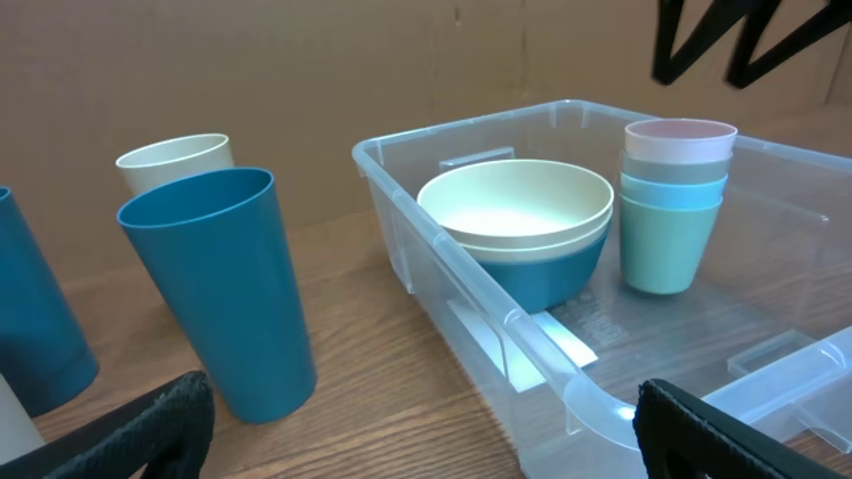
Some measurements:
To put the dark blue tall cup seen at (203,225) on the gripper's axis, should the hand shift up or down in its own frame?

Down.

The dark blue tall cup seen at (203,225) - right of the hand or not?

no

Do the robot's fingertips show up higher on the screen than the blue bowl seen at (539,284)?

No.

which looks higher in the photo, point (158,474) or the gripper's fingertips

The gripper's fingertips.

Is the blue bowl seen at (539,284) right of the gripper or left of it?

Right.

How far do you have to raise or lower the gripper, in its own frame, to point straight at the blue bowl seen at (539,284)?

Down by 108 mm.

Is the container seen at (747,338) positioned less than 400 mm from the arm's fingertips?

yes

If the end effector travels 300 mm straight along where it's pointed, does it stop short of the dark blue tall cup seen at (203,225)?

no

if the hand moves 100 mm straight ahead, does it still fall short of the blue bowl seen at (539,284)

yes

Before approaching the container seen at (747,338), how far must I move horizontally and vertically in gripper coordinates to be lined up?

Right by 246 mm; down by 140 mm.

